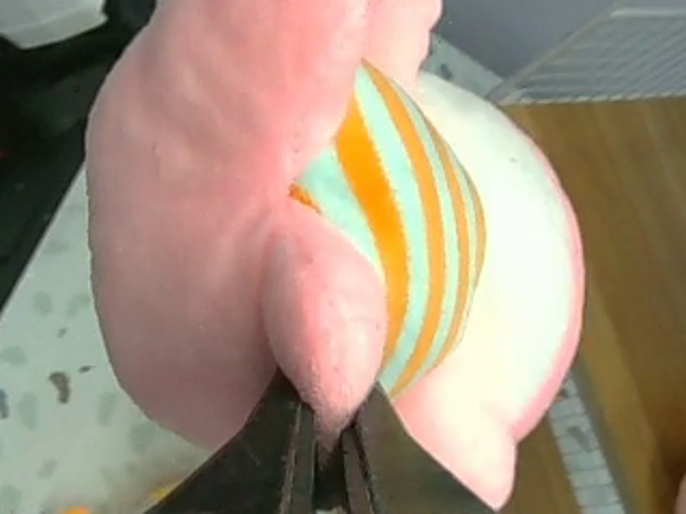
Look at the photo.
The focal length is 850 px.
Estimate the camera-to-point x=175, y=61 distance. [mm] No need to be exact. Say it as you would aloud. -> One hundred twenty-five millimetres
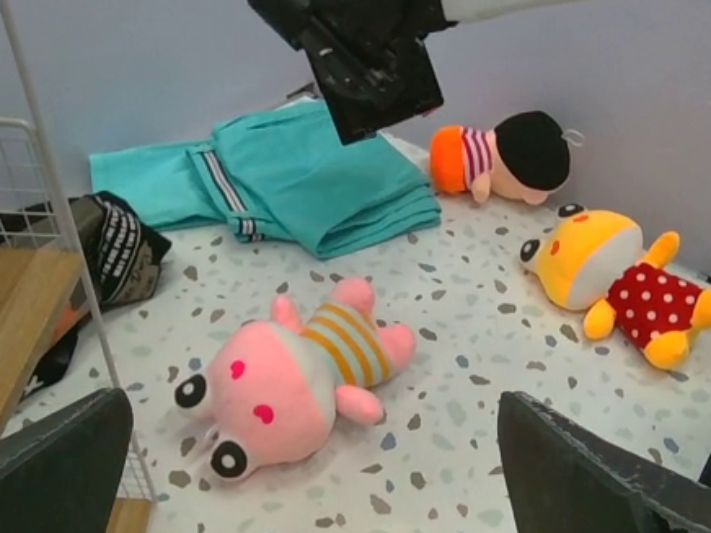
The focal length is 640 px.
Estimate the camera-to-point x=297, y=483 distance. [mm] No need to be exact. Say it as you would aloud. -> Four hundred ninety-eight millimetres
